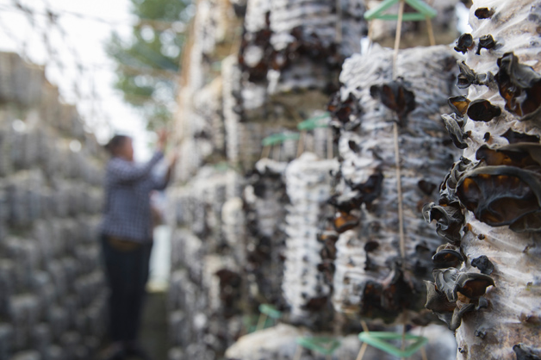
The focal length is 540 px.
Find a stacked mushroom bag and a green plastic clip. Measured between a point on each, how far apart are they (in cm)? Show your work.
Stacked mushroom bag: at (376, 178), depth ≈ 44.5 cm
Green plastic clip: at (390, 348), depth ≈ 47.3 cm
Difference across the image ≈ 14.7 cm
Depth difference = 47.3 - 44.5 = 2.8 cm
Total distance = sqrt(difference across the image^2 + depth difference^2) = sqrt(14.7^2 + 2.8^2) = 15.0 cm
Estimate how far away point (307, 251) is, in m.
0.587
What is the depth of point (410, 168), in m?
0.450
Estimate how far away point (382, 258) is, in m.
0.455
